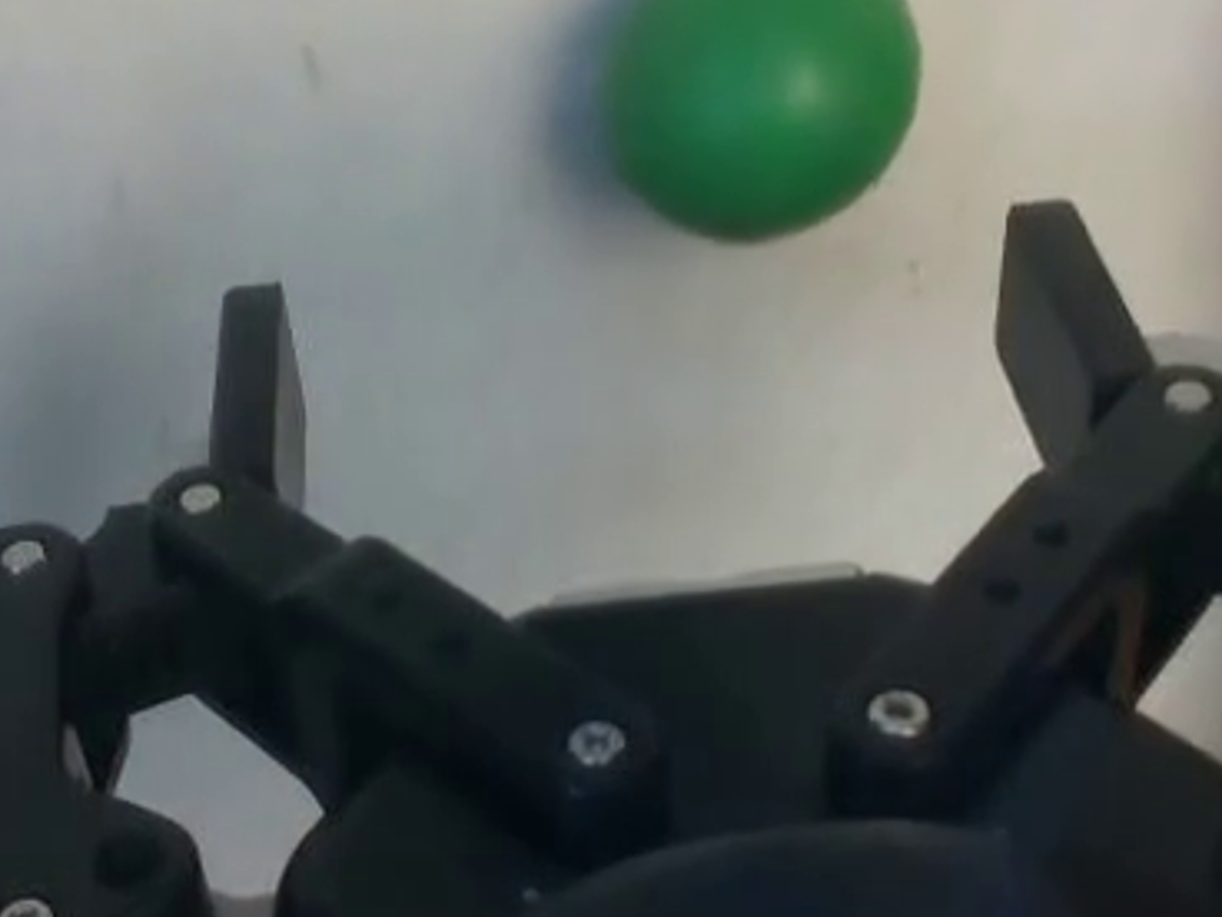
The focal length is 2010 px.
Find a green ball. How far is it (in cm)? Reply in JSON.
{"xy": [762, 94], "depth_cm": 26.7}
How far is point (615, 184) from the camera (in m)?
0.315
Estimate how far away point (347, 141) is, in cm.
30.8
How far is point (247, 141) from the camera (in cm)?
30.6
